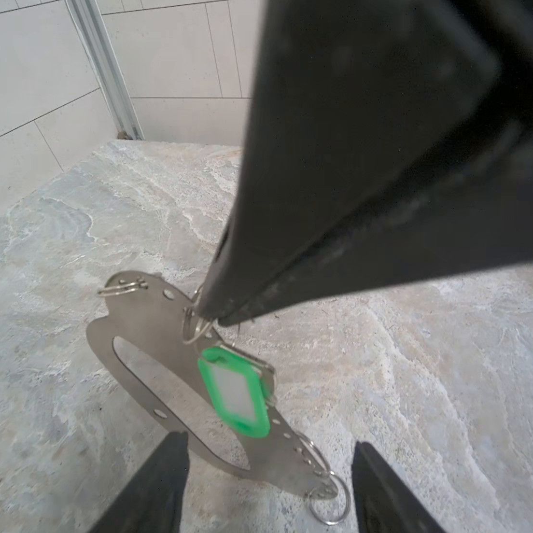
**How far in front of the tool tip does the green-tagged key at [231, 377] sit along the tool axis, ignoring sideways offset?
1: 0.037 m
2: 0.019 m**
2

**State whether the green-tagged key at [231, 377] appears left or right of the gripper.
1: left
2: right**
1

